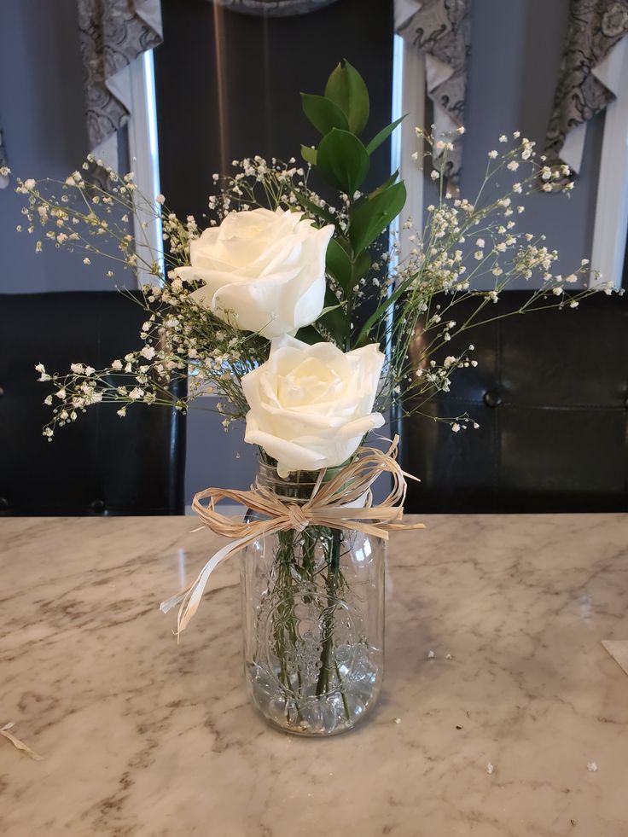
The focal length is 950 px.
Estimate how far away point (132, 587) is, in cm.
83.2
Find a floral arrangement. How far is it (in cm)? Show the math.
Position in the image: (304, 333)
Opposite edges: (258, 701), (355, 72)
Span in pixels = √((355 − 258)² + (701 − 72)²) = 636 px
Actual span ≈ 43.0 cm
Depth = focal length × actual span ÷ span in pixels = 950 × 43.0 ÷ 636 = 64.2 cm
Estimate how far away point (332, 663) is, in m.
0.648
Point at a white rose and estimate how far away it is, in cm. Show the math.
Position in the image: (262, 270)
Opposite edges: (177, 269), (323, 276)
Span in pixels = √((323 − 177)² + (276 − 269)²) = 146 px
Actual span ≈ 8.7 cm
Depth = focal length × actual span ÷ span in pixels = 950 × 8.7 ÷ 146 = 56.6 cm
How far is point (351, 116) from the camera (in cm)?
62.9
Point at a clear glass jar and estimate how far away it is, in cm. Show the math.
Position in the image: (312, 619)
Opposite edges: (302, 473), (320, 734)
Span in pixels = √((320 − 302)² + (734 − 473)²) = 262 px
Actual span ≈ 17.8 cm
Depth = focal length × actual span ÷ span in pixels = 950 × 17.8 ÷ 262 = 64.5 cm
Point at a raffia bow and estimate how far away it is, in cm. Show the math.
Position in the image: (300, 515)
Opposite edges: (159, 607), (410, 474)
Span in pixels = √((410 − 159)² + (607 − 474)²) = 284 px
Actual span ≈ 18.4 cm
Depth = focal length × actual span ÷ span in pixels = 950 × 18.4 ÷ 284 = 61.5 cm
